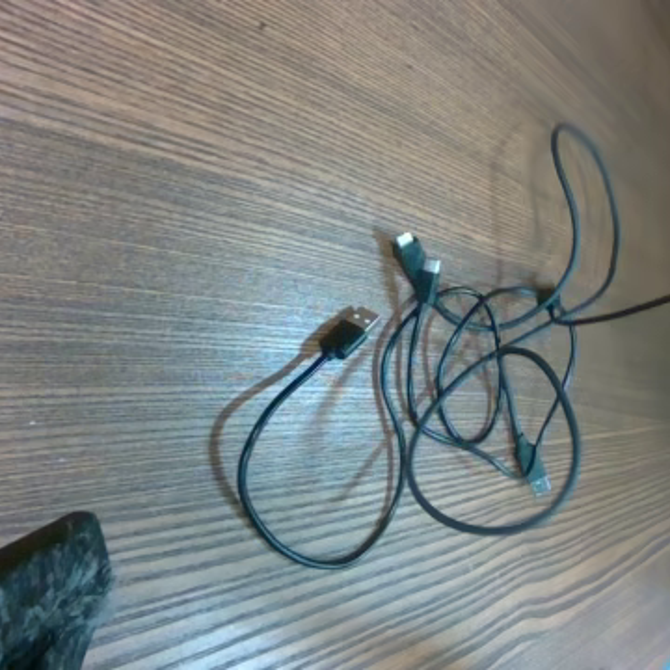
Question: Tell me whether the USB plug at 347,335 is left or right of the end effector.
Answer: left

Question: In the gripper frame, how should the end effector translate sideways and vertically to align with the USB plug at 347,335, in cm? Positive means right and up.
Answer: (-2.6, -5.0)

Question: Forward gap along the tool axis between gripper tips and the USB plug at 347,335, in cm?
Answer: 17.9

